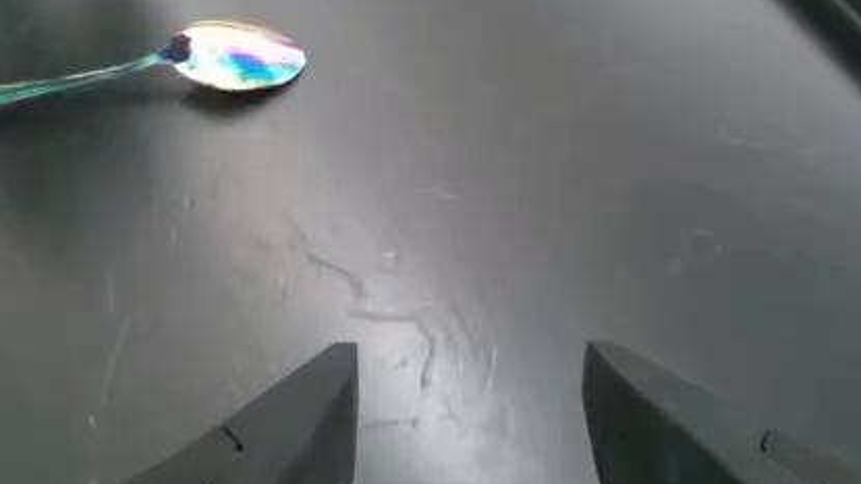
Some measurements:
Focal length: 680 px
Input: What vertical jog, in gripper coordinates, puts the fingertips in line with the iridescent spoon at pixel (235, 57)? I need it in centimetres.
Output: Up: 3.4 cm
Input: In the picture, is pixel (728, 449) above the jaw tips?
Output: No
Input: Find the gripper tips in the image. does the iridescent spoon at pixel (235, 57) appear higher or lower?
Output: Higher
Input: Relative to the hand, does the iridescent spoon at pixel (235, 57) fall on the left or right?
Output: Left
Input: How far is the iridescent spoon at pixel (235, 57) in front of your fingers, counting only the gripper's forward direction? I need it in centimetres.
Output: 20.0 cm
